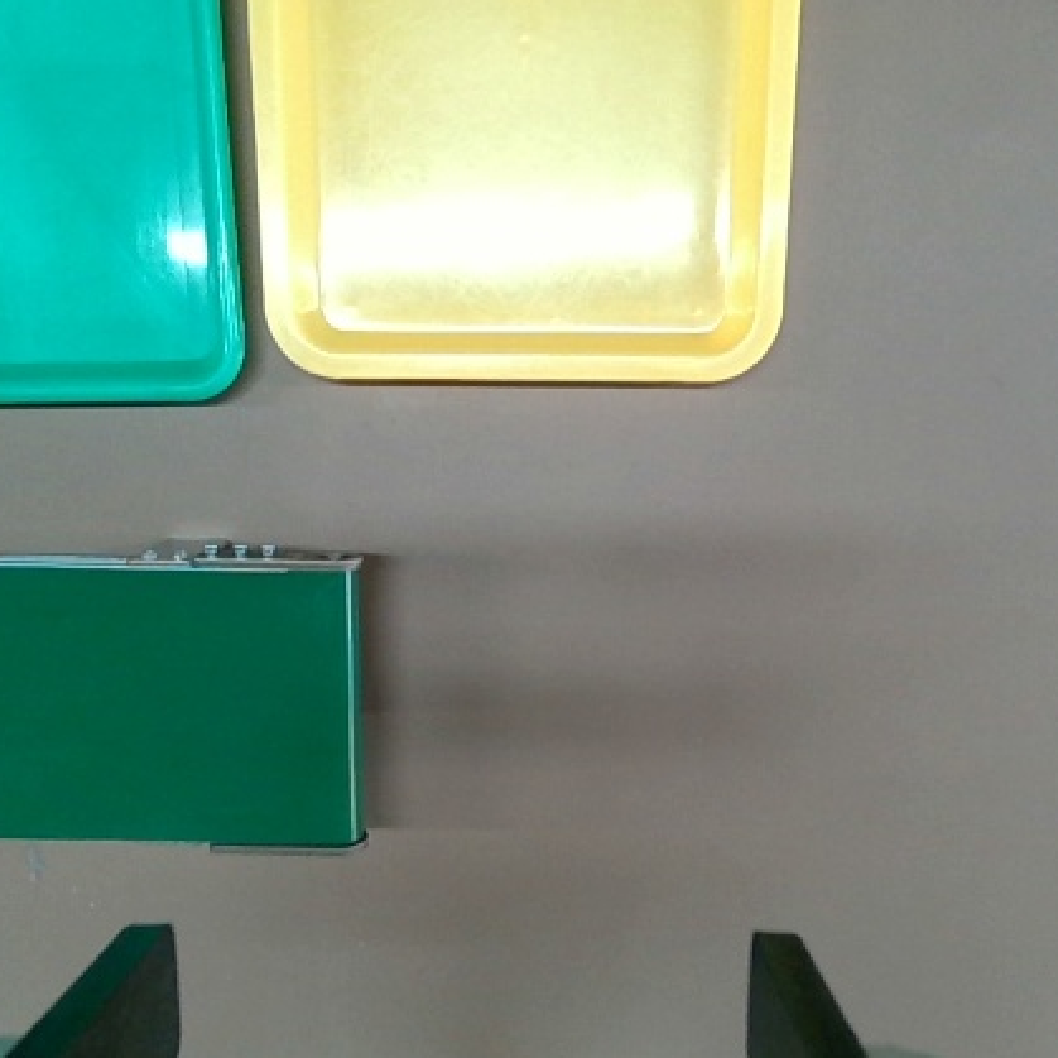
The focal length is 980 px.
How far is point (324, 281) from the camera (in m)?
0.520
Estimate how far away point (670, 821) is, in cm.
58.9
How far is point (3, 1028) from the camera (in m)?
0.620
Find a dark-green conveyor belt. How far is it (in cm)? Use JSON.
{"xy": [23, 698], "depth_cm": 49.9}
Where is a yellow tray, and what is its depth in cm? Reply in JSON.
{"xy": [518, 167], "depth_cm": 50.8}
